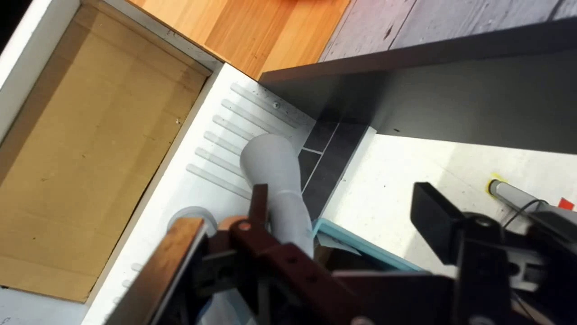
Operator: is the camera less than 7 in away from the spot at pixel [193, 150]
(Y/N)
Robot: N
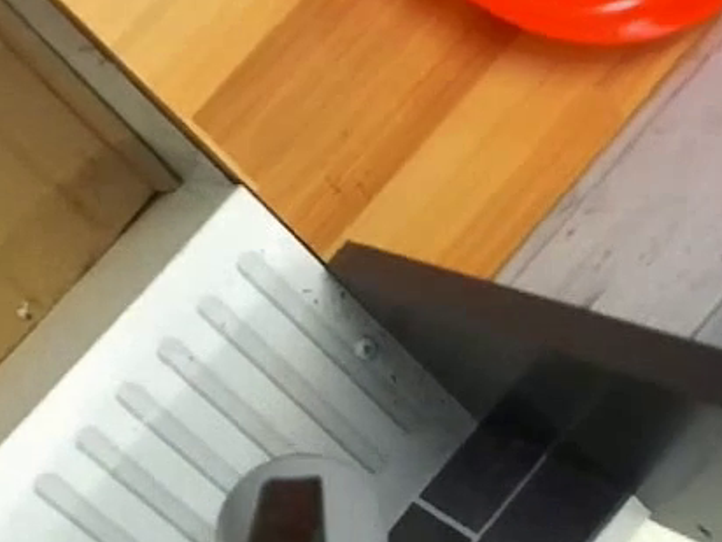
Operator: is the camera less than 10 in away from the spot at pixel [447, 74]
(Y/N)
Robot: N
